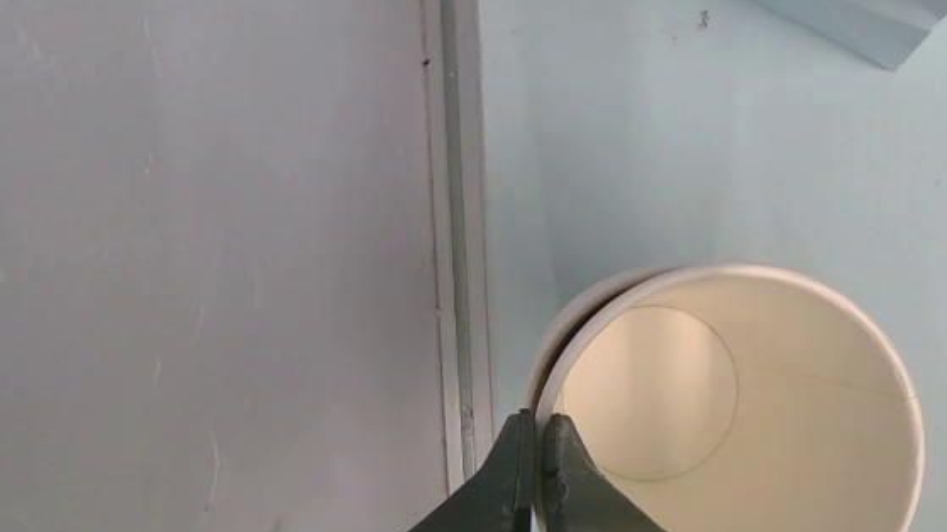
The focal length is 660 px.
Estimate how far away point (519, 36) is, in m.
0.310
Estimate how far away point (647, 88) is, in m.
0.299
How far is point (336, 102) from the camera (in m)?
0.286
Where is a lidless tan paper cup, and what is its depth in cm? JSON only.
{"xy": [732, 392], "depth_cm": 20.6}
